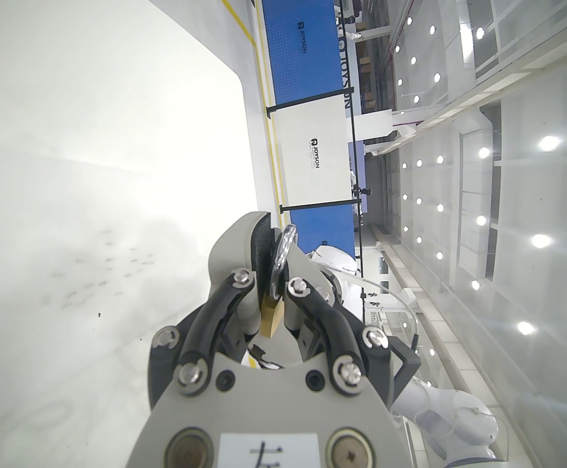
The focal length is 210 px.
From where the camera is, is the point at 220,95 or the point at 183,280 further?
the point at 220,95

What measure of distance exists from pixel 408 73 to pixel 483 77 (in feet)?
10.79

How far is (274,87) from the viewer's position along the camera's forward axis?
2946 millimetres

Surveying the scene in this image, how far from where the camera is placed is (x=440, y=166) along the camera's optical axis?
734.3 cm

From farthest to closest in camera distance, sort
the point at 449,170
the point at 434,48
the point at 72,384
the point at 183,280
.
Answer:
the point at 449,170, the point at 434,48, the point at 183,280, the point at 72,384

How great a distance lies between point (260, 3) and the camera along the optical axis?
262.3 centimetres

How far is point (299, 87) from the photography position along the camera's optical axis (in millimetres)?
2851

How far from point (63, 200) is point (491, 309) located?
28.638 ft

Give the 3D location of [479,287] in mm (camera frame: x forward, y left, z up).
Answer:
(6189, -6295, -1635)

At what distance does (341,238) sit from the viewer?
3.29 meters

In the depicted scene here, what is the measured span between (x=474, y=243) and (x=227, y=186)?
8722 mm

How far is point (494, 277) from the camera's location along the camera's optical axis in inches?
231.57

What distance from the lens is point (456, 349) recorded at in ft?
20.27

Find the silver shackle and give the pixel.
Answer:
(284, 250)

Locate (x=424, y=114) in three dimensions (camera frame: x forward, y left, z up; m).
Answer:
(6.898, -5.030, 4.092)

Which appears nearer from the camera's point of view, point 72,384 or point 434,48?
point 72,384

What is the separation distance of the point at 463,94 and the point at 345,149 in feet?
18.69

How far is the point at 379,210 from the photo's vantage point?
32.173 feet
